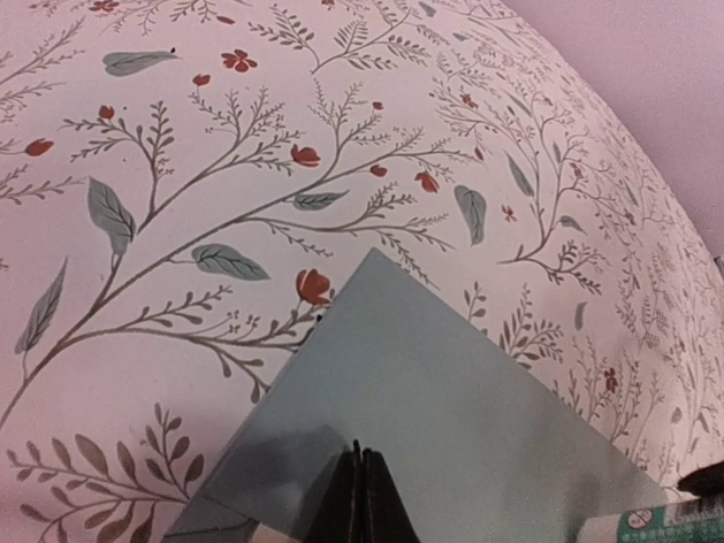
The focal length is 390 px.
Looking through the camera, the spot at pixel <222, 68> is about 14.4 centimeters away.
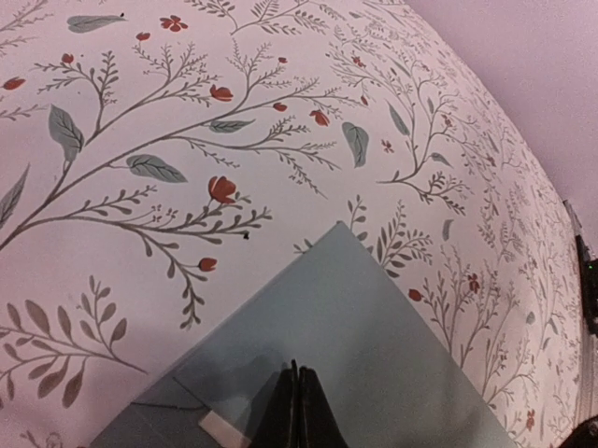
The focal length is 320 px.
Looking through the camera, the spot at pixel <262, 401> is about 9.0 centimeters away.
